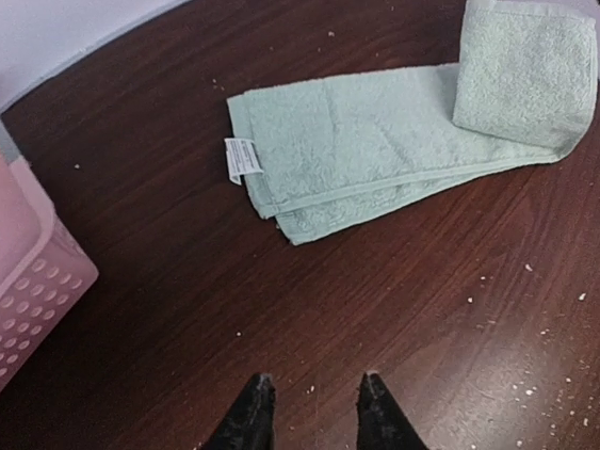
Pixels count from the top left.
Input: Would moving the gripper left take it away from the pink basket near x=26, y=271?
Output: No.
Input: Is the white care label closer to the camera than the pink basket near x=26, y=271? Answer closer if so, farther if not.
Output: Farther.
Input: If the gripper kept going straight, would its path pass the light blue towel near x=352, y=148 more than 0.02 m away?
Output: Yes.
